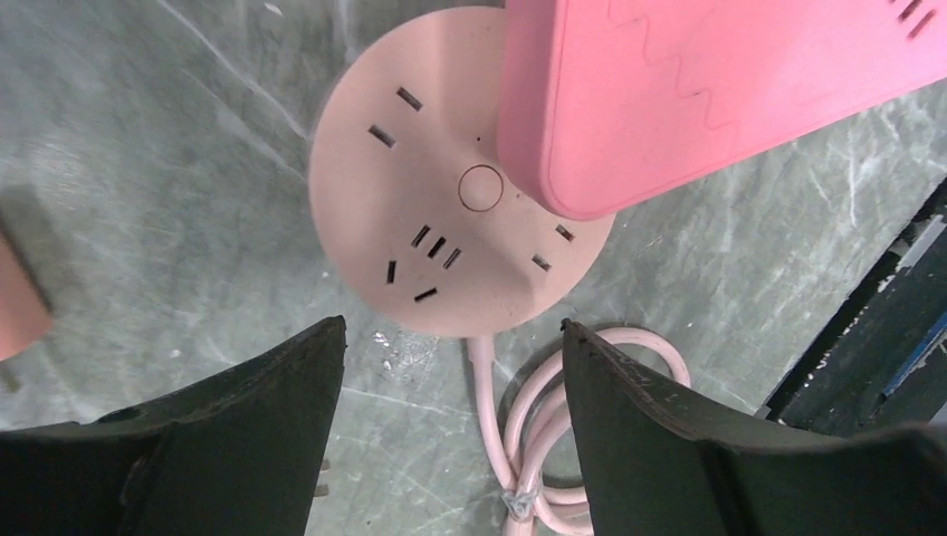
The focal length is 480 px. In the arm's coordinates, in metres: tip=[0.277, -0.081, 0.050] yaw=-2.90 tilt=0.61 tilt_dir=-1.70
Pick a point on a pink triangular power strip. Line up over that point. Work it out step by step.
Pink triangular power strip: at (659, 88)
Where the gripper would land: (446, 315)
Offset right in the image ~ 0.041 m
Offset up in the image ~ 0.069 m
Image right, in the arm's axes = (cos(yaw), sin(yaw)) = (cos(-2.90), sin(-2.90)) = (-0.971, -0.239)
Image up, in the arm's axes = (-sin(yaw), cos(yaw)) = (0.239, -0.971)
Move = offset right * image right + offset up * image up = 0.041 * (-0.971, -0.239) + 0.069 * (0.239, -0.971) = (-0.023, -0.077) m
Target = tip + move = (0.277, -0.081) + (-0.023, -0.077) = (0.254, -0.158) m
Length of the move = sqrt((-0.023)**2 + (-0.077)**2) = 0.080 m
Lined up already (within 0.02 m)? 0.080 >= 0.02, so no
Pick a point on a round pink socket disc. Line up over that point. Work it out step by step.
Round pink socket disc: at (448, 250)
Where the gripper would land: (446, 315)
Offset right in the image ~ 0.000 m
Offset up in the image ~ 0.023 m
Image right, in the arm's axes = (cos(yaw), sin(yaw)) = (cos(-2.90), sin(-2.90)) = (-0.971, -0.239)
Image up, in the arm's axes = (-sin(yaw), cos(yaw)) = (0.239, -0.971)
Move = offset right * image right + offset up * image up = 0.000 * (-0.971, -0.239) + 0.023 * (0.239, -0.971) = (0.005, -0.022) m
Target = tip + move = (0.277, -0.081) + (0.005, -0.022) = (0.282, -0.103) m
Length of the move = sqrt(0.005**2 + (-0.022)**2) = 0.023 m
Lined up already (within 0.02 m)? 0.023 >= 0.02, so no
